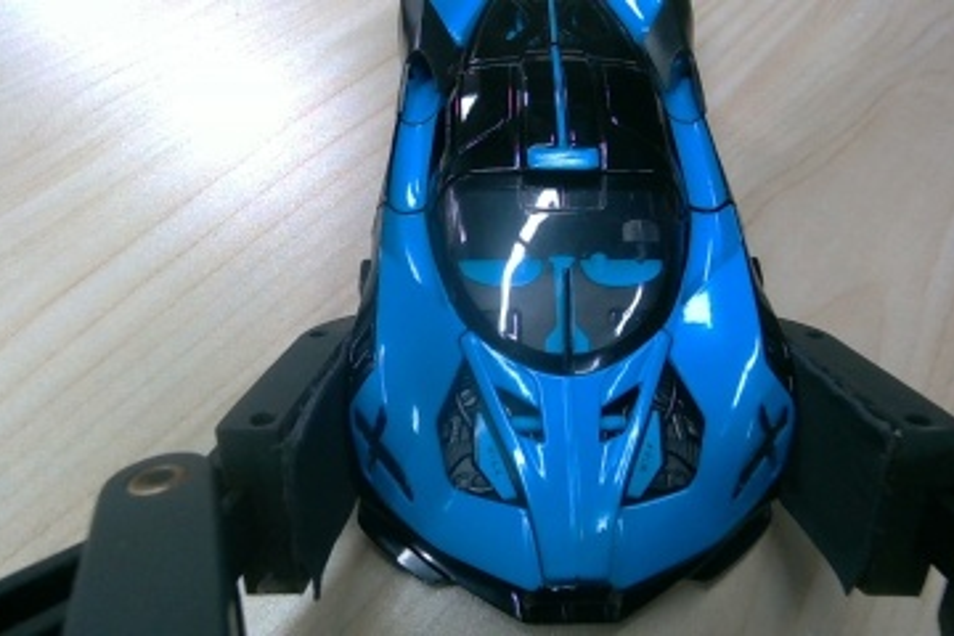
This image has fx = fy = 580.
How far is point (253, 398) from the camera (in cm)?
7.0
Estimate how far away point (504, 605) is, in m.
0.07
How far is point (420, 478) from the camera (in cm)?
7.4
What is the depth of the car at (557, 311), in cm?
8.3
